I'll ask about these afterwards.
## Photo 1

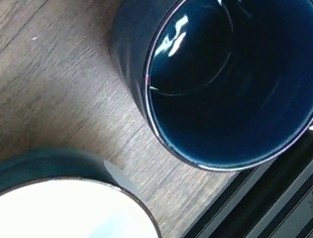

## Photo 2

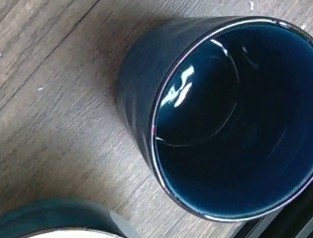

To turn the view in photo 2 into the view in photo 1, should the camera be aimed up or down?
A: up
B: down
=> B
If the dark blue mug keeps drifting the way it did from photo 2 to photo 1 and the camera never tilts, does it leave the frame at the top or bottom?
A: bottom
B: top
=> B
